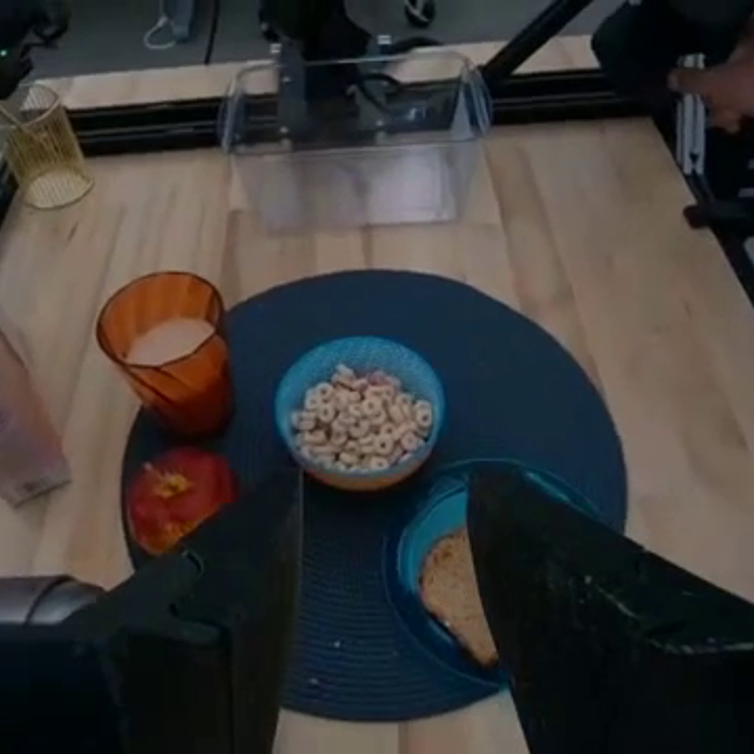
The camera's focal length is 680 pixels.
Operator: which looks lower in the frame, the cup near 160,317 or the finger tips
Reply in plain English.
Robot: In the frame, the finger tips appear lower than the cup near 160,317.
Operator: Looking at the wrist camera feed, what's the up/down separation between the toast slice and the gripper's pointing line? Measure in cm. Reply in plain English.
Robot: A correction of 22.8cm down.
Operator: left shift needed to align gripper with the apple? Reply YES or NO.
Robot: YES.
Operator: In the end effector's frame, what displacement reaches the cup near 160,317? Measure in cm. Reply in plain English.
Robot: Move 14.5cm to the left, 7.4cm down and 40.6cm forward.
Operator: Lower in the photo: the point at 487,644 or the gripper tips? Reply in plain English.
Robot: In the photo, the point at 487,644 appears lower than the gripper tips.
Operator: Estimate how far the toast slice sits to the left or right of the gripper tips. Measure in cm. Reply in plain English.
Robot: 6.5cm to the right, more or less.
